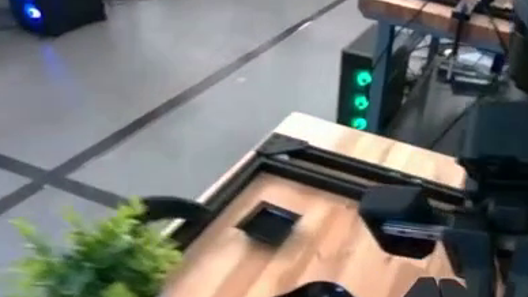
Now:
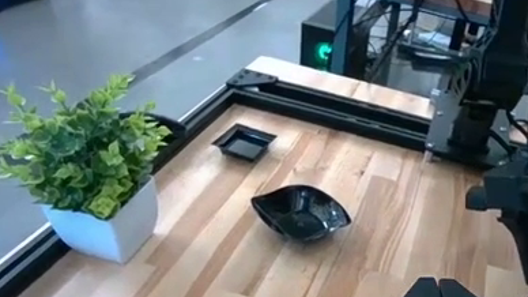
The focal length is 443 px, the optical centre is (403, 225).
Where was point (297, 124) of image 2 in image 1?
[325, 197]
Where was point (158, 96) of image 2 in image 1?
[201, 118]
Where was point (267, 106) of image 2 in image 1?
[296, 177]
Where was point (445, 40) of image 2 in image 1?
[487, 61]
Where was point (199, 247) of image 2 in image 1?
out of view
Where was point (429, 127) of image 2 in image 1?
[463, 200]
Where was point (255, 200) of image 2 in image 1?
out of view
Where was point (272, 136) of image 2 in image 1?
[298, 215]
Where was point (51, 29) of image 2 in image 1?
[107, 51]
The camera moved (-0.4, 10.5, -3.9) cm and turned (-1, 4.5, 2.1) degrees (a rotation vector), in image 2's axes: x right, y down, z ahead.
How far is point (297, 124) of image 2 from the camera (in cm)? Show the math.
In image 1: (325, 197)
Lens distortion: small
Without the rotation = (325, 197) rotated by (1, -4.5, -2.1) degrees = (287, 192)
Disparity in y = 192 - 124 = 68 px
Pixels from centre = 192 - 225 = -33 px
Depth = (focal length * move down - pixels from centre * move ahead) / disparity = (443 * 10.5 - (-33) * (-3.9)) / 68 = (4651.5 - 128.7) / 68 = 4522.8 / 68 = 66.5 cm
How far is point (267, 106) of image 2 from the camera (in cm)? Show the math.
In image 1: (296, 177)
Lens distortion: small
Without the rotation = (296, 177) rotated by (1, -4.5, -2.1) degrees = (256, 173)
Disparity in y = 173 - 106 = 67 px
Pixels from centre = 173 - 225 = -52 px
Depth = (focal length * move down - pixels from centre * move ahead) / disparity = (443 * 10.5 - (-52) * (-3.9)) / 67 = (4651.5 - 202.8) / 67 = 4448.7 / 67 = 66.4 cm
